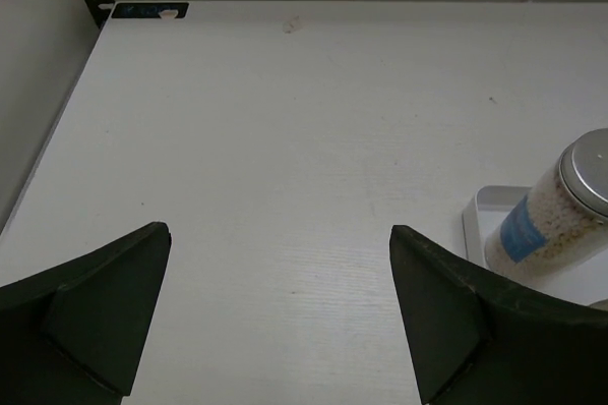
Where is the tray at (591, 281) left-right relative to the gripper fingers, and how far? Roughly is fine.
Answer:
right: 0.26 m
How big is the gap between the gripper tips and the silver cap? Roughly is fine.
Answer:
approx. 0.20 m
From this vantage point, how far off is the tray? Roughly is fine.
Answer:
approx. 0.34 m
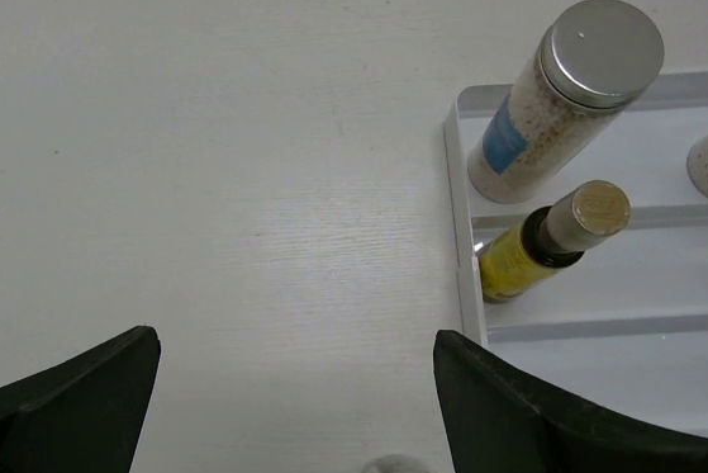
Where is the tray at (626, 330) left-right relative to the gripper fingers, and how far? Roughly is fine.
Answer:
right: 0.24 m
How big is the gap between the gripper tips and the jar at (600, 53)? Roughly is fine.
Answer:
approx. 0.23 m
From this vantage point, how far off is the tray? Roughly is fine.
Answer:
approx. 0.37 m
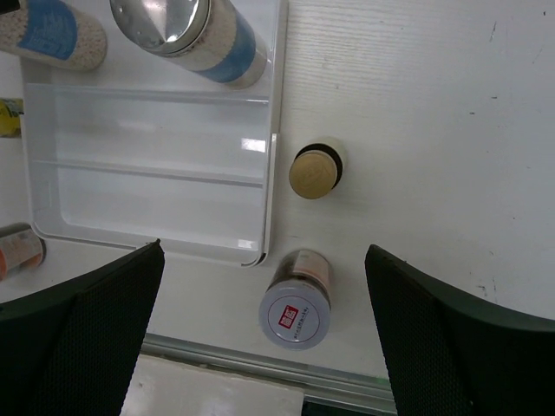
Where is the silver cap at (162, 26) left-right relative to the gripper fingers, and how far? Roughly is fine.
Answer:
left: 0.06 m
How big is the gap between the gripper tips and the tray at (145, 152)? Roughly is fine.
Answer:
approx. 0.28 m
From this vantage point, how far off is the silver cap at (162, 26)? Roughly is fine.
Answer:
approx. 0.19 m
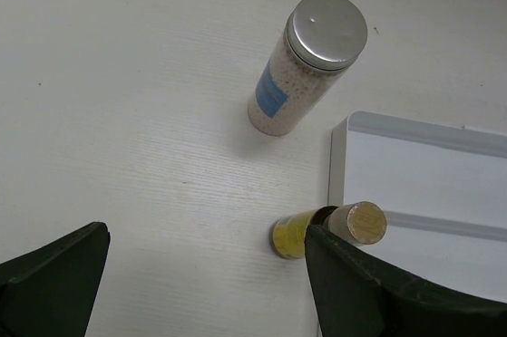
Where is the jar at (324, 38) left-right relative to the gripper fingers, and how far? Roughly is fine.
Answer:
right: 0.08 m
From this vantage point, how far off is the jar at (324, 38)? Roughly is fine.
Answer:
approx. 0.25 m
